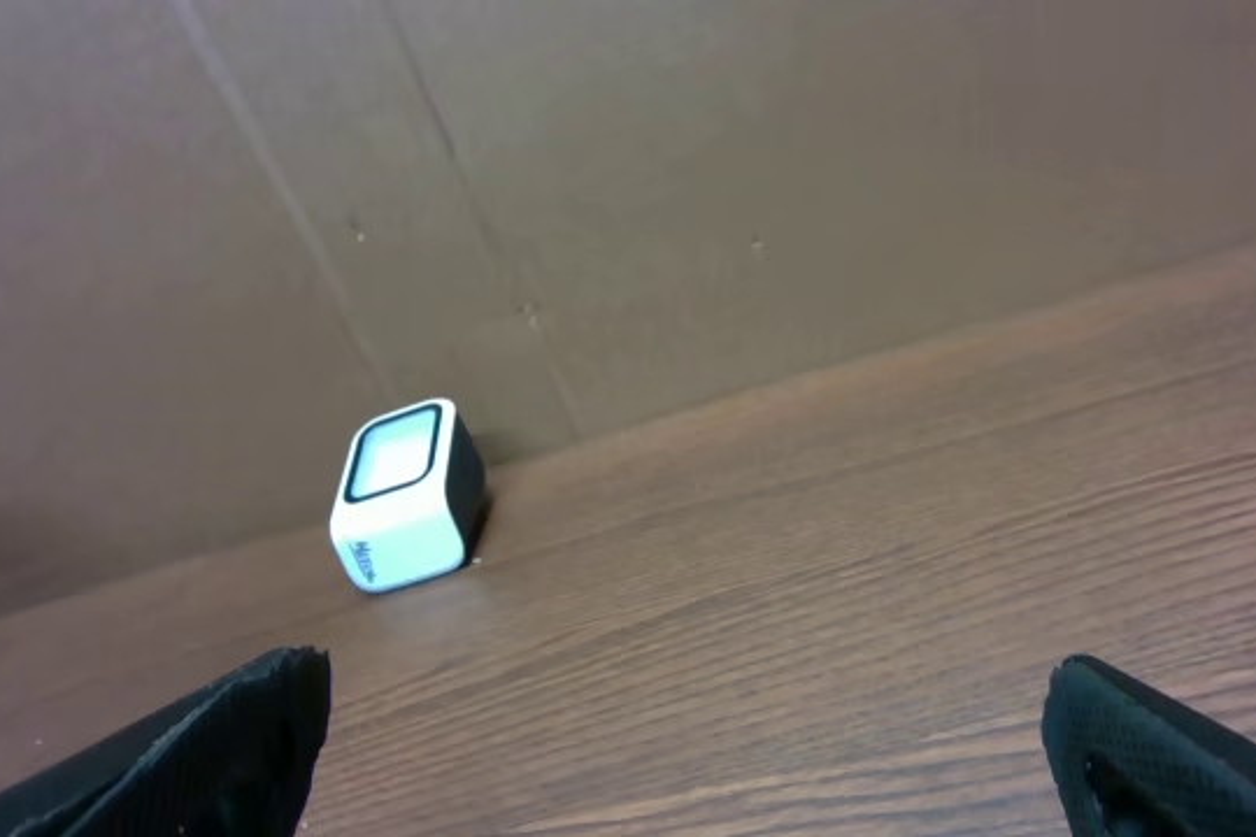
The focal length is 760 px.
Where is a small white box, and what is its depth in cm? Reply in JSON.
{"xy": [408, 503], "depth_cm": 51.1}
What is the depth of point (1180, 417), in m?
0.41
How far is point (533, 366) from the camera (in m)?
0.63
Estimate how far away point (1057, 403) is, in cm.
46.3
